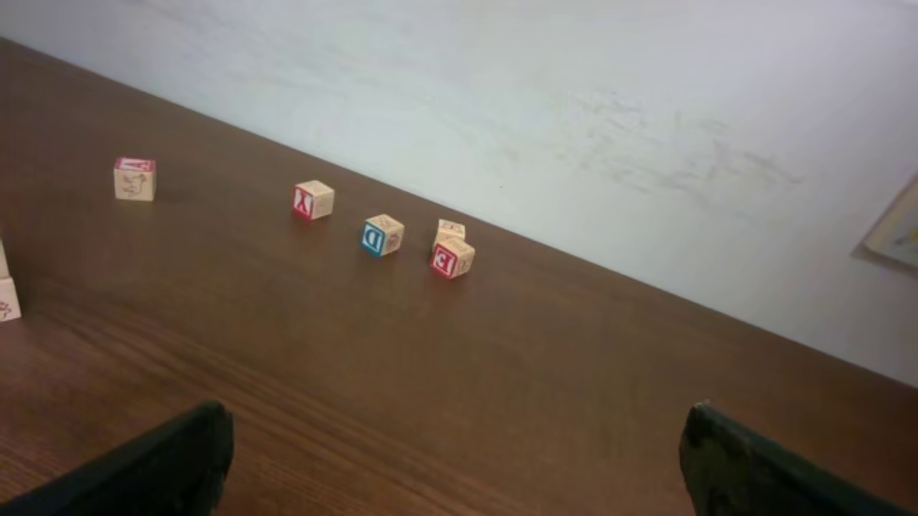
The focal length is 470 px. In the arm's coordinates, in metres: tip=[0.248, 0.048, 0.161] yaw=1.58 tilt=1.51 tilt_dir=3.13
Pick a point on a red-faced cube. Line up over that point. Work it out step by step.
Red-faced cube: at (453, 252)
Where the gripper would land: below the picture
Gap right in the picture: about 0.037 m
Gap up in the picture: about 0.348 m
Picture right, in the arm's axes = (cos(yaw), sin(yaw)) = (cos(1.58), sin(1.58)) = (-0.009, 1.000)
Picture up, in the arm's axes = (-sin(yaw), cos(yaw)) = (-1.000, -0.009)
Move = gap right * picture right + gap up * picture up = 0.037 * (-0.009, 1.000) + 0.348 * (-1.000, -0.009) = (-0.348, 0.034) m
New position = tip + move = (0.248, 0.048) + (-0.348, 0.034) = (-0.100, 0.082) m
Distance to move = sqrt((-0.348)^2 + 0.034^2) = 0.350 m
Lined up before moving (within 0.02 m)? 0.350 >= 0.02, so no
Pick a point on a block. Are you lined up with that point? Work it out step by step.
Block: at (383, 230)
Where the gripper would land: below the picture
Gap right in the picture: about -0.036 m
Gap up in the picture: about 0.357 m
Picture right, in the arm's axes = (cos(yaw), sin(yaw)) = (cos(1.58), sin(1.58)) = (-0.009, 1.000)
Picture up, in the arm's axes = (-sin(yaw), cos(yaw)) = (-1.000, -0.009)
Move = gap right * picture right + gap up * picture up = -0.036 * (-0.009, 1.000) + 0.357 * (-1.000, -0.009) = (-0.357, -0.039) m
New position = tip + move = (0.248, 0.048) + (-0.357, -0.039) = (-0.109, 0.009) m
Distance to move = sqrt((-0.357)^2 + (-0.039)^2) = 0.359 m
Lined up (within 0.02 m)? 0.359 >= 0.02, so no
